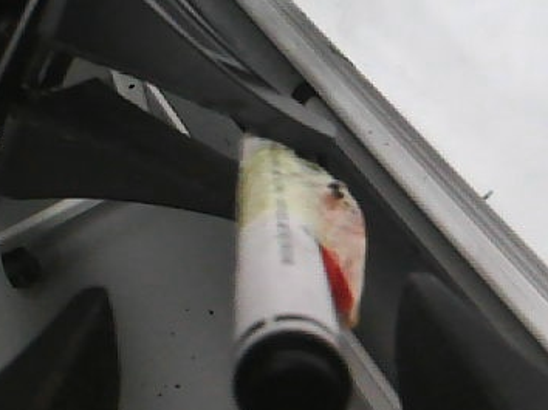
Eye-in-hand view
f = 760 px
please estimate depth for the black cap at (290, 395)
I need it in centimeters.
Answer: 9 centimeters
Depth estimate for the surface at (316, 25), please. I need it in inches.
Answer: 13 inches
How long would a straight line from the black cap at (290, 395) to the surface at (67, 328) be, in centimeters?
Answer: 3 centimeters
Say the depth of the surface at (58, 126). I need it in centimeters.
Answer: 17 centimeters
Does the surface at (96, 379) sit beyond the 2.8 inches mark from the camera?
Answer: yes
